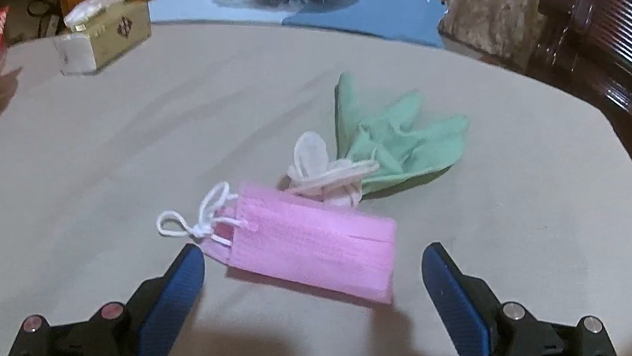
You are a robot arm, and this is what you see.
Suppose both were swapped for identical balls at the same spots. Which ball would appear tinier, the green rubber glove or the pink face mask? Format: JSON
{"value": "the green rubber glove"}
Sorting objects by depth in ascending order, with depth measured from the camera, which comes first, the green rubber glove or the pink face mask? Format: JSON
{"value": "the pink face mask"}
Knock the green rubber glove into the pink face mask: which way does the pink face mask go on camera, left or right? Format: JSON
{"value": "left"}
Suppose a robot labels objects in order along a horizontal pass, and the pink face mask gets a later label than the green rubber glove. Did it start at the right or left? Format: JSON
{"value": "right"}
